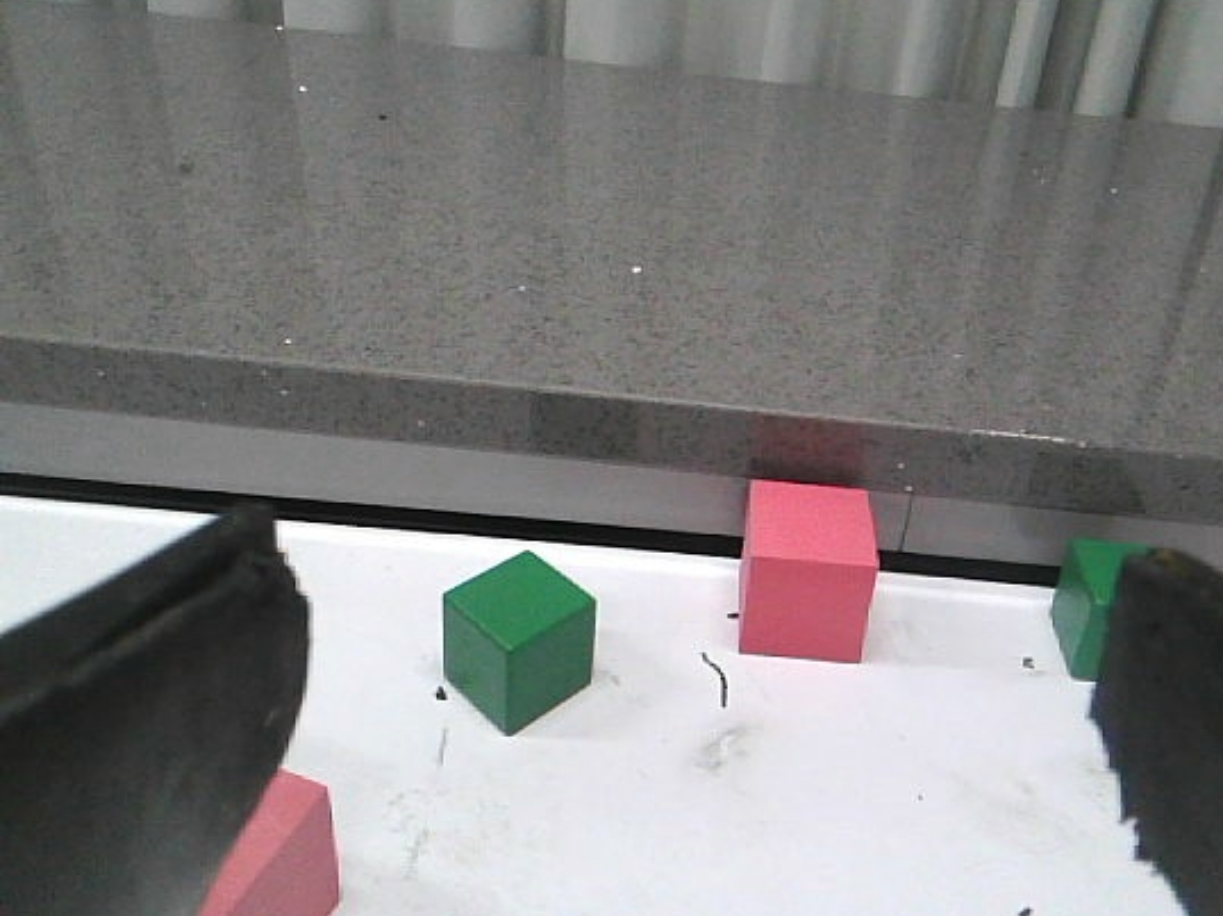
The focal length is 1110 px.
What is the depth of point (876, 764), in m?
0.481
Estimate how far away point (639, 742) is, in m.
0.480
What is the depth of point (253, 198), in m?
0.715
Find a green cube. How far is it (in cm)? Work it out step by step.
Position in the image: (517, 619)
Opposite edges: (450, 683), (584, 593)
Span in pixels = sqrt((584 - 450)^2 + (683 - 593)^2) = 161 px
Actual span: about 7.2 cm
Distance from the camera = focal length * actual span / span in pixels = 1110 * 7.2 / 161 = 49.6 cm
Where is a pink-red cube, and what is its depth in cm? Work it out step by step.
Position in the image: (810, 548)
Opposite edges: (800, 655), (816, 488)
Span in pixels = sqrt((816 - 800)^2 + (655 - 488)^2) = 168 px
Actual span: about 7.9 cm
Distance from the camera = focal length * actual span / span in pixels = 1110 * 7.9 / 168 = 52.2 cm
